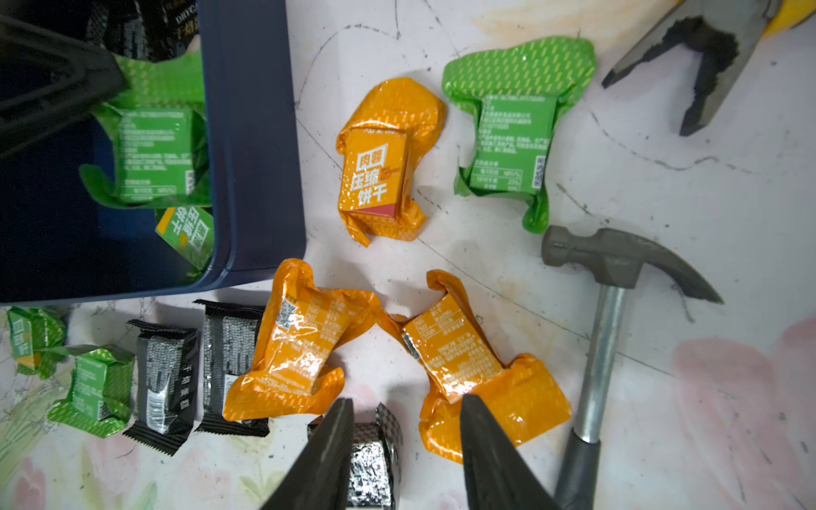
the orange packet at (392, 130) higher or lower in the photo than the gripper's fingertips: higher
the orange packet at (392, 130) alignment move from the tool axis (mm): 7 left; 74 up
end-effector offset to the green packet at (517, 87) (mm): 53 right; 92 up; 92 forward
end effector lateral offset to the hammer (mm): 88 right
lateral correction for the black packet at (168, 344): left
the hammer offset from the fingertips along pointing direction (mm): 46
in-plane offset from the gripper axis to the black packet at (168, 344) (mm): 156 left; 48 down
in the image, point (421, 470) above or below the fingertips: below
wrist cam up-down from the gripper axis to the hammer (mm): 33 up
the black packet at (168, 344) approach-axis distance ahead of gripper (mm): 79
